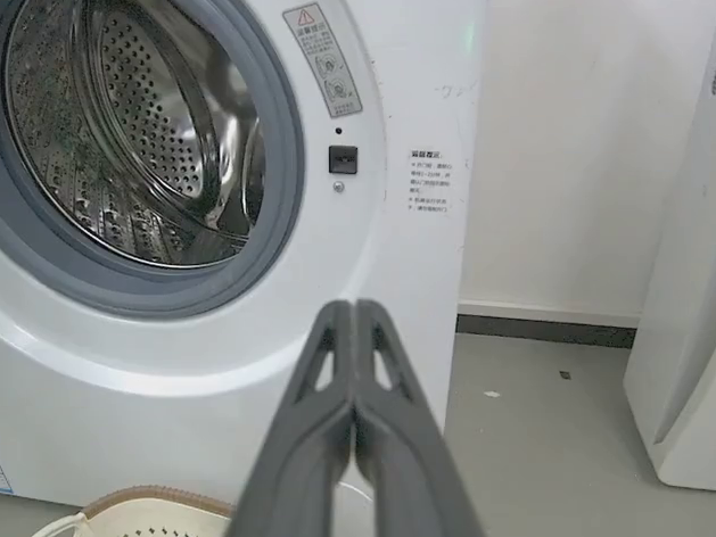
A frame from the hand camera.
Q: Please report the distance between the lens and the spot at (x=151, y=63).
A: About 806 mm
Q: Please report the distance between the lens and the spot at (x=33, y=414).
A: About 601 mm
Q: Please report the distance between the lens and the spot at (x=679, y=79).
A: About 815 mm
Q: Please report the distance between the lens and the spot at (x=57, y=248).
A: About 554 mm
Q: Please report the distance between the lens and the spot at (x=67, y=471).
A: About 640 mm
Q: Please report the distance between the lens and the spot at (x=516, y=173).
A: About 916 mm
